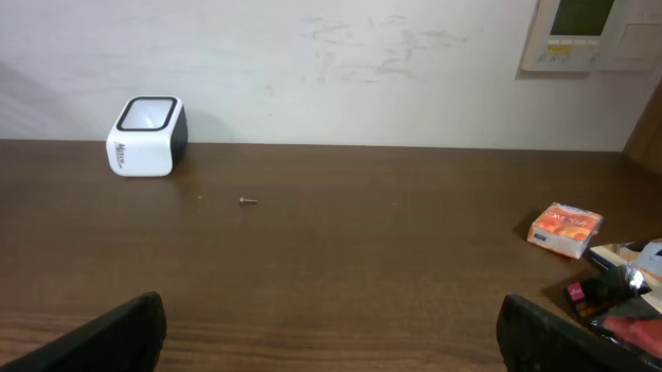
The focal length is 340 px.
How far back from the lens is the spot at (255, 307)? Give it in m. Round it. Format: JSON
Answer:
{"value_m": 0.31}
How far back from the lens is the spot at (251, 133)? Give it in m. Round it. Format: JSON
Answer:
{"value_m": 0.63}
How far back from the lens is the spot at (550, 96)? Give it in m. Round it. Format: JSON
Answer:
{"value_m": 0.60}
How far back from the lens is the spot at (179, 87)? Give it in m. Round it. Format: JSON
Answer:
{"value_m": 0.58}
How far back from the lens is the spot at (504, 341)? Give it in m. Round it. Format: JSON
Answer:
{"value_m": 0.09}
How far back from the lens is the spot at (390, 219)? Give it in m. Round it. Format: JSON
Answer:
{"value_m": 0.43}
